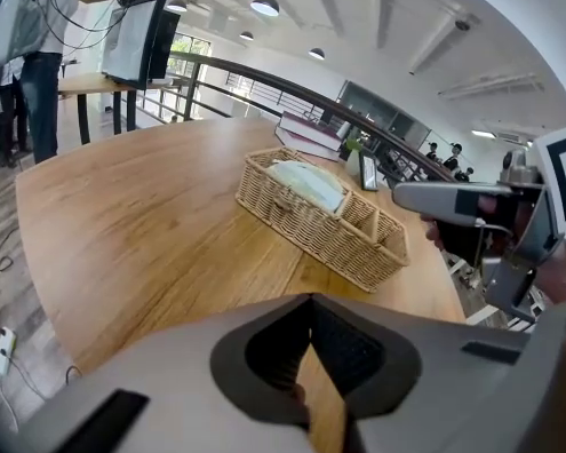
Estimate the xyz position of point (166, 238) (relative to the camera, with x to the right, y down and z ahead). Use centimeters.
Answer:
(-15.8, 1.8, 21.8)

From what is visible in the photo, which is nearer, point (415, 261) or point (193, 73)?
point (415, 261)

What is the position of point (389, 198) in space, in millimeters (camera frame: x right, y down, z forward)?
(463, -119, 658)

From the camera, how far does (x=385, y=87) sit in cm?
356.6

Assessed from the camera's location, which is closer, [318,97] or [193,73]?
[318,97]

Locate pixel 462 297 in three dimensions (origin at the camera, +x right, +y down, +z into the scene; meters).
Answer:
(2.422, 1.083, 1.558)

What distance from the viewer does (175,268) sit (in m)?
0.198

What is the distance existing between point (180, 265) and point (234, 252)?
2.91 inches

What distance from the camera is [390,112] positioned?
13.076 feet

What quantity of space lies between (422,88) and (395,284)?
19.815 feet

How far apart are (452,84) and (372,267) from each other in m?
6.183

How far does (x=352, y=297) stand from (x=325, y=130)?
25.45 inches

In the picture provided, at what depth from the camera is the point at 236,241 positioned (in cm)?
25.6

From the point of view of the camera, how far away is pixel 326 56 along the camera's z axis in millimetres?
3722

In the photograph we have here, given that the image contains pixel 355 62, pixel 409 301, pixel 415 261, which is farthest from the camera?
pixel 355 62

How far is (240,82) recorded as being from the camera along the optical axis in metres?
4.385

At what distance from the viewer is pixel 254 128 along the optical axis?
65.6 centimetres

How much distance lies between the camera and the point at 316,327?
0.328ft

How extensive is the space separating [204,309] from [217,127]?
577 mm

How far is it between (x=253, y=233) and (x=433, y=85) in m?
6.188

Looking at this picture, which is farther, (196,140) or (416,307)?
(196,140)

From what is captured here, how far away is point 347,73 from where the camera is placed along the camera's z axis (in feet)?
12.646

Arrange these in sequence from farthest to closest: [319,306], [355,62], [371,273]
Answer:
[355,62]
[371,273]
[319,306]
